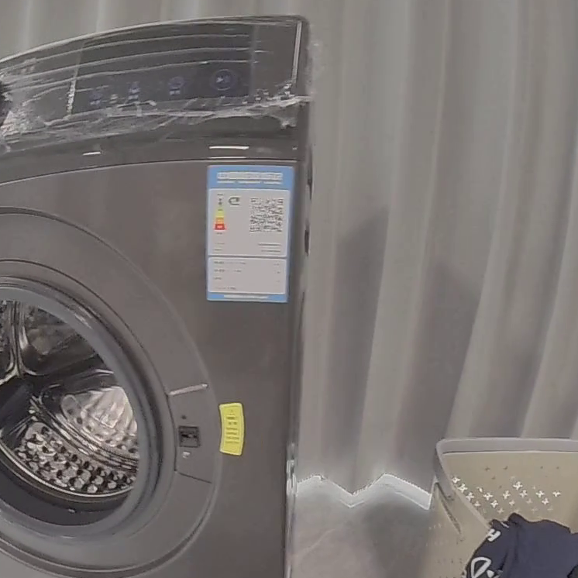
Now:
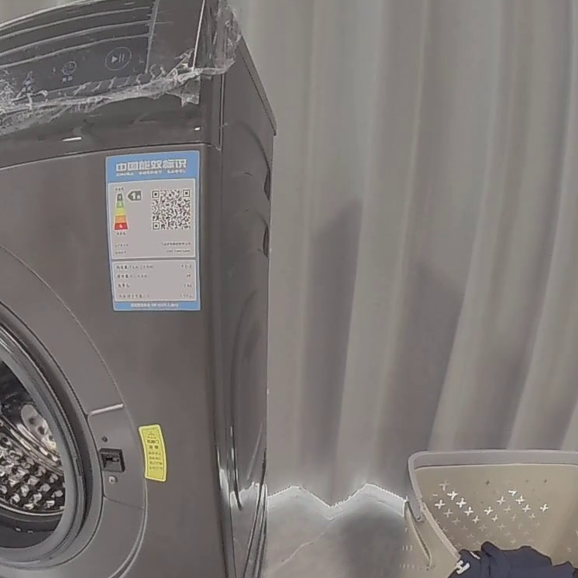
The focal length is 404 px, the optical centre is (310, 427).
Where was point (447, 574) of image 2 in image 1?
[478, 543]
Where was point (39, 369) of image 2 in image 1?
[123, 351]
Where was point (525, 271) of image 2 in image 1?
[537, 274]
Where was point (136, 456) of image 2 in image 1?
[214, 432]
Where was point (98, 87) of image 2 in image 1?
[205, 104]
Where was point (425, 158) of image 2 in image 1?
[445, 167]
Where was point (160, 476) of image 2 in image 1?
[236, 450]
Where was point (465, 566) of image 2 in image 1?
[495, 534]
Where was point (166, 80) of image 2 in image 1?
[269, 104]
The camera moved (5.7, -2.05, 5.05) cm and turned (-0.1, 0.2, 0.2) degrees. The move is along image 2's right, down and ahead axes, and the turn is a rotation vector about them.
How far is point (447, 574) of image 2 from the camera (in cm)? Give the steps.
In image 1: (478, 543)
Lens distortion: too large to triangulate
Estimated depth ≈ 43.6 cm
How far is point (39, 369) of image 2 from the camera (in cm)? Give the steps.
In image 1: (123, 351)
Lens distortion: too large to triangulate
Estimated depth ≈ 30.7 cm
